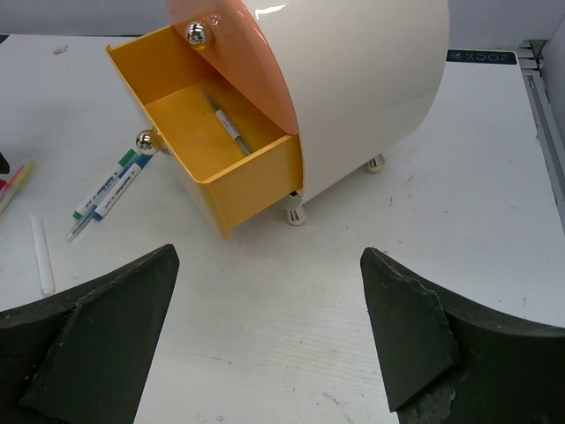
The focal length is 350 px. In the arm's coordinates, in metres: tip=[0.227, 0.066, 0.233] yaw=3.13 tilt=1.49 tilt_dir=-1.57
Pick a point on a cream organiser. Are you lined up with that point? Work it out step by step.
Cream organiser: pixel (371, 79)
Where the gripper would land if it went straight down: (299, 364)
Offset right in the image ≈ 0.070 m
Offset up in the image ≈ 0.167 m
Image right, in the arm's axes = (cos(yaw), sin(yaw)) = (cos(3.13), sin(3.13)) = (-1.000, 0.012)
Image up, in the arm's axes = (-sin(yaw), cos(yaw)) = (-0.012, -1.000)
Move = offset right · image right + offset up · image up = 0.070 · (-1.000, 0.012) + 0.167 · (-0.012, -1.000) = (-0.072, -0.166) m
Target = tip + move = (0.227, 0.066) + (-0.072, -0.166) = (0.155, -0.100) m
Length of the move = √((-0.072)² + (-0.166)²) = 0.181 m
Lined up (within 0.02 m)? 0.181 ≥ 0.02, so no
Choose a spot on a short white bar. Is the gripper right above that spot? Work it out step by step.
Short white bar: pixel (41, 266)
Where the gripper would land if it went straight down: (299, 364)
Offset right in the image ≈ -0.310 m
Offset up in the image ≈ 0.112 m
Image right, in the arm's axes = (cos(yaw), sin(yaw)) = (cos(3.13), sin(3.13)) = (-1.000, 0.012)
Image up, in the arm's axes = (-sin(yaw), cos(yaw)) = (-0.012, -1.000)
Move = offset right · image right + offset up · image up = -0.310 · (-1.000, 0.012) + 0.112 · (-0.012, -1.000) = (0.309, -0.116) m
Target = tip + move = (0.227, 0.066) + (0.309, -0.116) = (0.536, -0.050) m
Length of the move = √(0.309² + (-0.116)²) = 0.330 m
Lined up (within 0.02 m)? 0.330 ≥ 0.02, so no
